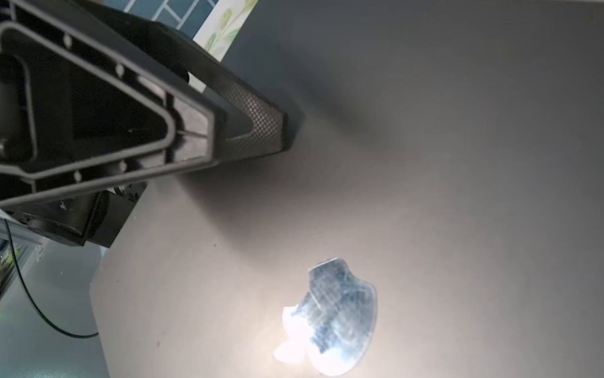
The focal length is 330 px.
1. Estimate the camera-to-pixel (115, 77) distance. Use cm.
Around 9.6 cm.
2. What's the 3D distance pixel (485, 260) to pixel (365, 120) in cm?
Roughly 6.0 cm.
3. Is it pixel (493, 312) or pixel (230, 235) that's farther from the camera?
Pixel (230, 235) is further away.
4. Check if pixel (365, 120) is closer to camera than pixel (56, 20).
no
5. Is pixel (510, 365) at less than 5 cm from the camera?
no
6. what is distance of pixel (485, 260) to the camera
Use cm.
8.8 cm, roughly.
